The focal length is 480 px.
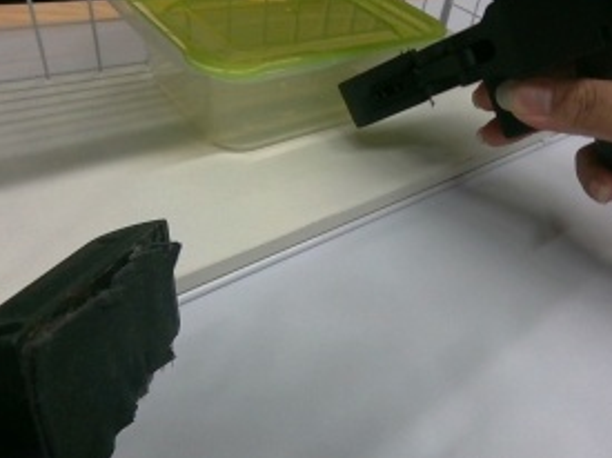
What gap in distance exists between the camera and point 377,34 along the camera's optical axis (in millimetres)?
247

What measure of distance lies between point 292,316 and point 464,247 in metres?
0.094

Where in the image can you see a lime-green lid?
(272,43)

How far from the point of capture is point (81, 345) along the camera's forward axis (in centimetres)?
6.7

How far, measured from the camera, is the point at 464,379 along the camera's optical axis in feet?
0.577

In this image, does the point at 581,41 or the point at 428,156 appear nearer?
the point at 581,41

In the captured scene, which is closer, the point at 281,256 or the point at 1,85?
the point at 281,256

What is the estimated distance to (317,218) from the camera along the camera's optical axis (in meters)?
0.212

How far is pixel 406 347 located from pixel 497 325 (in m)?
0.044

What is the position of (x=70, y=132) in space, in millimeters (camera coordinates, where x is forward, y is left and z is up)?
(236, 108, 45)

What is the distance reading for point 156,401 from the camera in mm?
161

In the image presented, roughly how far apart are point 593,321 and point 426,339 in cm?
8.2

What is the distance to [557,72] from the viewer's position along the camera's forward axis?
0.175m

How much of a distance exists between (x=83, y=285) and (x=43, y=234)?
13.5 cm

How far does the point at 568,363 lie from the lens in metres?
0.185

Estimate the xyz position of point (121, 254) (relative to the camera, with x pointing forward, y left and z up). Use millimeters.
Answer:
(79, 28, -4)

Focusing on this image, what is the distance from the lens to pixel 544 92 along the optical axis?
0.576ft

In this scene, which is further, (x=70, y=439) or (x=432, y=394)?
(x=432, y=394)
